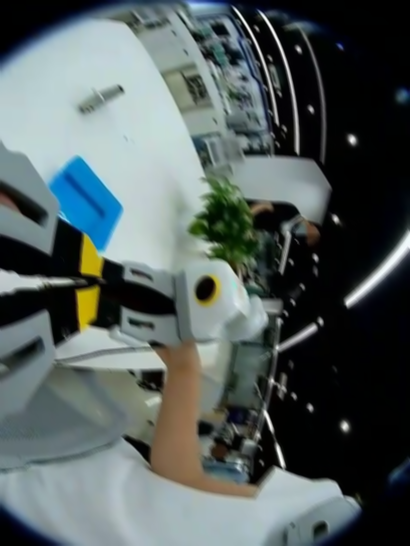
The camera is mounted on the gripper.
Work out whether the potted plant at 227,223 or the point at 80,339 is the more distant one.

the potted plant at 227,223

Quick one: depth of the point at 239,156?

around 91.0 inches

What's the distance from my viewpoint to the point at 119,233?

around 16.6 inches

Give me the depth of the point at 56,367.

around 9.4 inches

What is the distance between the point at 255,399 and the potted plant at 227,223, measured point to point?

around 233.3 inches

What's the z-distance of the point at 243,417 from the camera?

around 170.5 inches

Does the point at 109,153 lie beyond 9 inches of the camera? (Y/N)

Y

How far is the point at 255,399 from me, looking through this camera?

around 180.3 inches

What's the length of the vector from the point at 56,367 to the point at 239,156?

around 116.9 inches

